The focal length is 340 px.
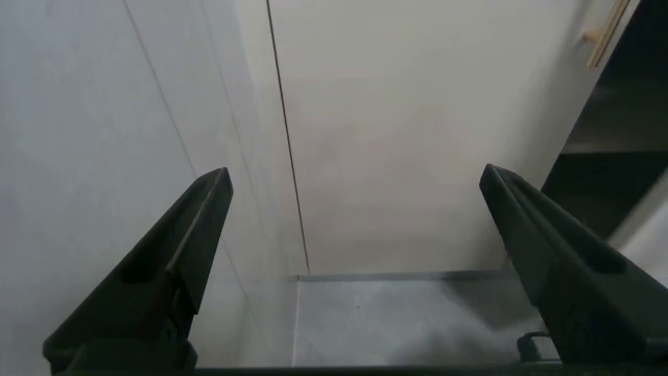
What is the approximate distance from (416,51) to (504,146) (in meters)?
0.221

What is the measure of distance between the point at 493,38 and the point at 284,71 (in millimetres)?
261

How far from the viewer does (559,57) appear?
17.19 inches

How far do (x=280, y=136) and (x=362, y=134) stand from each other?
0.401ft

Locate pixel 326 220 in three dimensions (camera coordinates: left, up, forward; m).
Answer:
(0.014, -0.051, 0.631)

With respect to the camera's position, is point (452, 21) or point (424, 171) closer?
point (452, 21)

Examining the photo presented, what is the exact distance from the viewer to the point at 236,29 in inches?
14.60

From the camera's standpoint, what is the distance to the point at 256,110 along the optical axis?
1.472ft

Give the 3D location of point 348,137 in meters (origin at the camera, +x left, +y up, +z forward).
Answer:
(-0.022, 0.084, 0.513)

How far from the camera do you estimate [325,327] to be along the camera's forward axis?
0.714 metres

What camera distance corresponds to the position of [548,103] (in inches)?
18.95

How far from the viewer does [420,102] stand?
1.555ft

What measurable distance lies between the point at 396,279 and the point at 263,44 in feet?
1.946

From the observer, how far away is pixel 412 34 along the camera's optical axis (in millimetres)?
407

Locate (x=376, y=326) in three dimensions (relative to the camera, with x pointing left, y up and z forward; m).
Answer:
(-0.090, -0.281, 0.720)

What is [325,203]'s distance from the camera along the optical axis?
60.3cm

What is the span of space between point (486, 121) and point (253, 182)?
345 millimetres

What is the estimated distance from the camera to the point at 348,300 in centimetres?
76.0

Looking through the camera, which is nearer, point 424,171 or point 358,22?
point 358,22

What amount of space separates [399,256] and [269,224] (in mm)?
317
